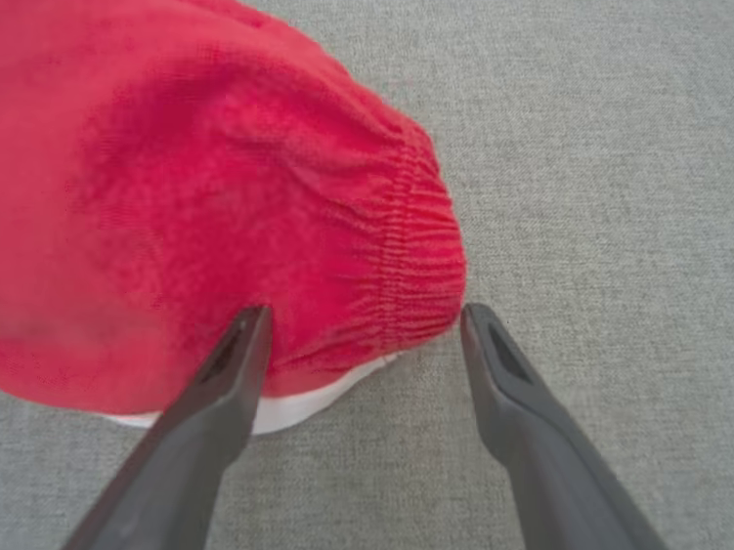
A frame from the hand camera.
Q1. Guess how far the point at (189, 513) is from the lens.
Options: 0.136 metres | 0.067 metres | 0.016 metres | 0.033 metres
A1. 0.067 metres

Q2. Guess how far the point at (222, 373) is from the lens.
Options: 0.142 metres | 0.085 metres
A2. 0.085 metres

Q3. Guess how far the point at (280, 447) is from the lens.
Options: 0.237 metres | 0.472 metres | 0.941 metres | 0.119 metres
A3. 0.119 metres

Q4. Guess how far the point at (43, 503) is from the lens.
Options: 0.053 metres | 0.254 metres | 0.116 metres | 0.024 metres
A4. 0.116 metres

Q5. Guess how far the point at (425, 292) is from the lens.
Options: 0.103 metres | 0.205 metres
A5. 0.103 metres

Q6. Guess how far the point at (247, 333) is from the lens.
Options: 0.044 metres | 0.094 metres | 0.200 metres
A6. 0.094 metres

